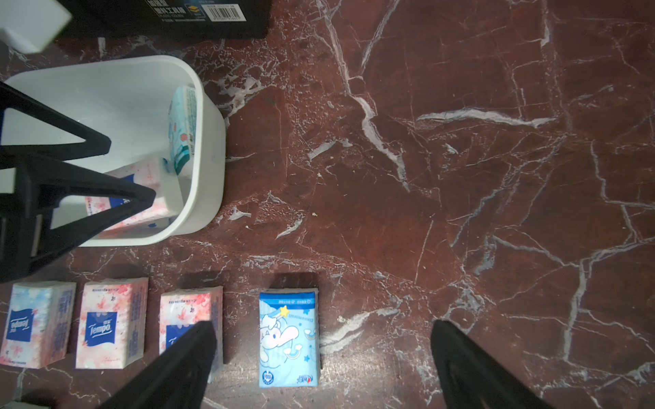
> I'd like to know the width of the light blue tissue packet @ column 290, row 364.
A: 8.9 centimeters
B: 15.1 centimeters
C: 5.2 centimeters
C
